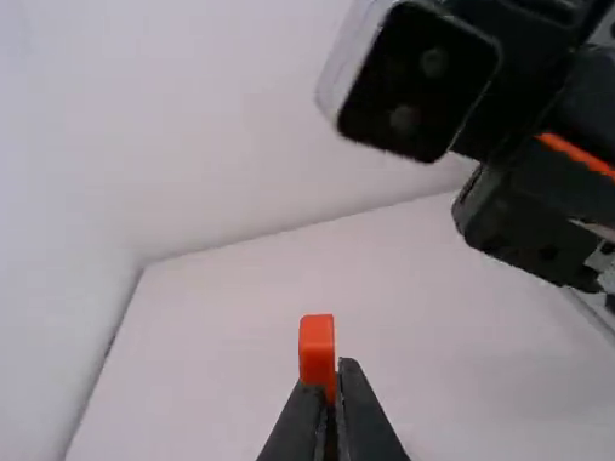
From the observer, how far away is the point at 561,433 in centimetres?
45.8

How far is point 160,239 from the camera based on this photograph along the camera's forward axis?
38.50 inches

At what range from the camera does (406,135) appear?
0.137 m

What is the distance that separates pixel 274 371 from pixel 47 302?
0.323 m

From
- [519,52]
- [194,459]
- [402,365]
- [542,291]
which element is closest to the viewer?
[519,52]

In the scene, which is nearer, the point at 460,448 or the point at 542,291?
the point at 460,448

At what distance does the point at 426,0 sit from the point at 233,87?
76.9 cm

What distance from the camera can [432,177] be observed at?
37.48 inches

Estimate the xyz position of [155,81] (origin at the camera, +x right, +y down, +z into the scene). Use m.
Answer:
(-0.266, -0.261, 0.832)

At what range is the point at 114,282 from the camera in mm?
858

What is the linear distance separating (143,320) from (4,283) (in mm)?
259

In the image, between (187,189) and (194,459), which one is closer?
(194,459)

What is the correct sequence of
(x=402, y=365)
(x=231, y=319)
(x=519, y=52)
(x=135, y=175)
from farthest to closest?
(x=135, y=175) > (x=231, y=319) > (x=402, y=365) > (x=519, y=52)

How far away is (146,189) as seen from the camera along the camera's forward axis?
3.028ft

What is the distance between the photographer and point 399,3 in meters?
0.116

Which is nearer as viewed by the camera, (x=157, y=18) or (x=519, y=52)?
(x=519, y=52)

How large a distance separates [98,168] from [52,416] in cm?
45.5

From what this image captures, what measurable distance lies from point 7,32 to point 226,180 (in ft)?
1.360

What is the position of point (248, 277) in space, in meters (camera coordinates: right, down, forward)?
(-0.105, 0.083, 0.853)

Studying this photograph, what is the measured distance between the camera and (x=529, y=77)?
0.499ft

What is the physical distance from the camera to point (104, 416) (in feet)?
2.069

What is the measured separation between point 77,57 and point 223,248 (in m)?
0.430

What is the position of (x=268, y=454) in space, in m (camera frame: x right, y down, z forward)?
(-0.005, 0.029, 0.062)
